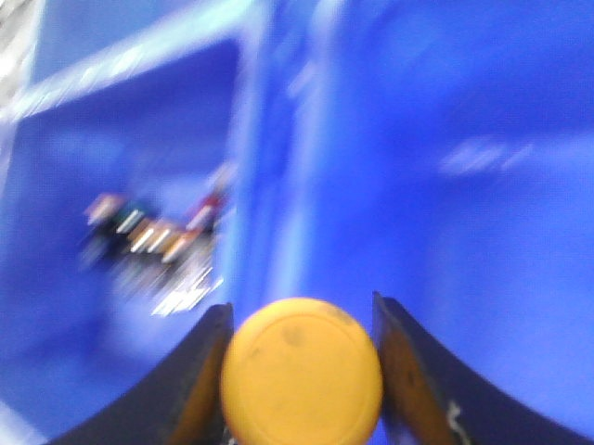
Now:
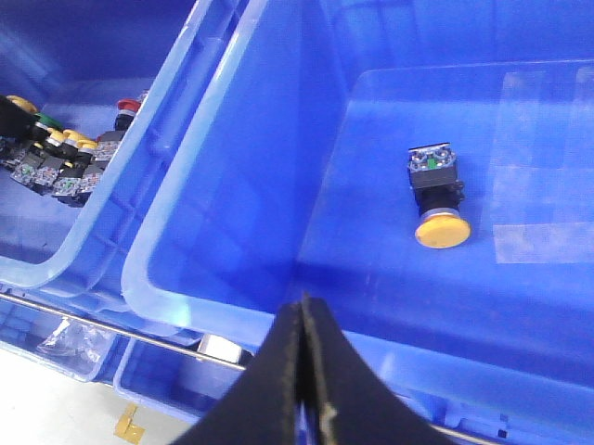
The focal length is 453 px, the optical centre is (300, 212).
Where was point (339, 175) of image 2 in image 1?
[456, 292]
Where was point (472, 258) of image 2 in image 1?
out of view
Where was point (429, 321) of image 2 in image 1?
out of view
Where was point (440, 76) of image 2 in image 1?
[570, 128]
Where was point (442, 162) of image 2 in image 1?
out of view
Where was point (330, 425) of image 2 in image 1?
on the gripper
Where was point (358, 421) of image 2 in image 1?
on the gripper
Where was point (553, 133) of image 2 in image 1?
out of view
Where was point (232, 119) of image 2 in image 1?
hidden
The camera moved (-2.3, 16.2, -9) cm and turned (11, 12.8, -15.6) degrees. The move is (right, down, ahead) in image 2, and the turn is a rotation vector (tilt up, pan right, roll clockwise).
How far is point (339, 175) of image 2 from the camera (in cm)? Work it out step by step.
Match in image 1: (456, 292)
Lens distortion: small
With the camera's turn undone = (456, 292) rotated by (-11, -12.8, 15.6) degrees = (317, 406)
Parallax in y = 406 − 175 = 231 px
Pixels from centre = 406 − 212 = 194 px
Depth = (focal length × move down − pixels from centre × move ahead) / parallax = (453 × 16.2 − 194 × (-9)) / 231 = (7338.6 − (-1746)) / 231 = 9084.6 / 231 = 39.3 cm
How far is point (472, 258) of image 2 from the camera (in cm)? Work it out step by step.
Match in image 1: out of view, so can't triangulate
Depth ≈ 31.5 cm
